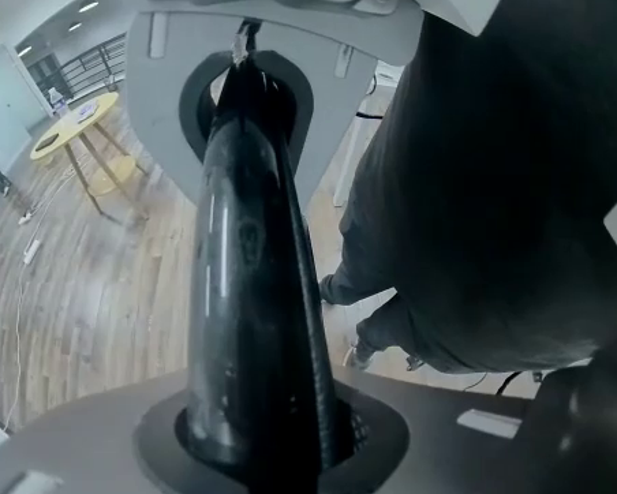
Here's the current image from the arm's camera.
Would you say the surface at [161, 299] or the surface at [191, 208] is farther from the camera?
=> The surface at [191, 208] is more distant.
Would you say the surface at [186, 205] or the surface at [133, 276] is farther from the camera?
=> The surface at [186, 205] is more distant.
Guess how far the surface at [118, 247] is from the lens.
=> It's about 39.5 inches away.
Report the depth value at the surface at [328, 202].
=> Approximately 53.0 inches.
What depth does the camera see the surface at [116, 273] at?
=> Roughly 36.3 inches.
